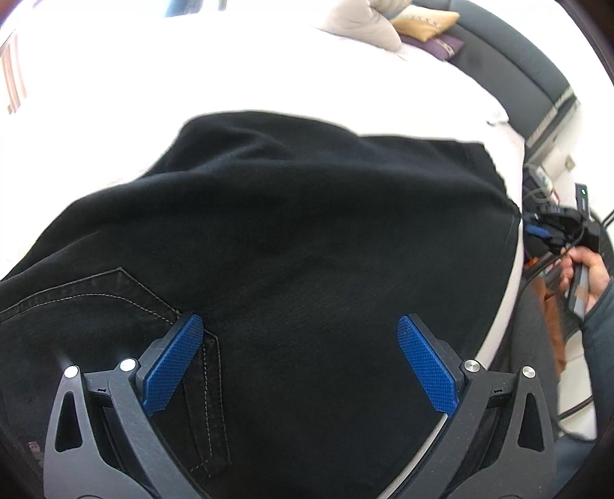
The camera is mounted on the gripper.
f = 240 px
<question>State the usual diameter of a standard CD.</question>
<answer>12 centimetres</answer>
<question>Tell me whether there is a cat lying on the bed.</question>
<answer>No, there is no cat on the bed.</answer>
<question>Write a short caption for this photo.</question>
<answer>Dark trousers laid on a bed</answer>
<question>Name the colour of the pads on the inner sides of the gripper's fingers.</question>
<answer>The pads are blue.</answer>
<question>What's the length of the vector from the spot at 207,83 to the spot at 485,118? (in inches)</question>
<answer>About 49.7 inches</answer>
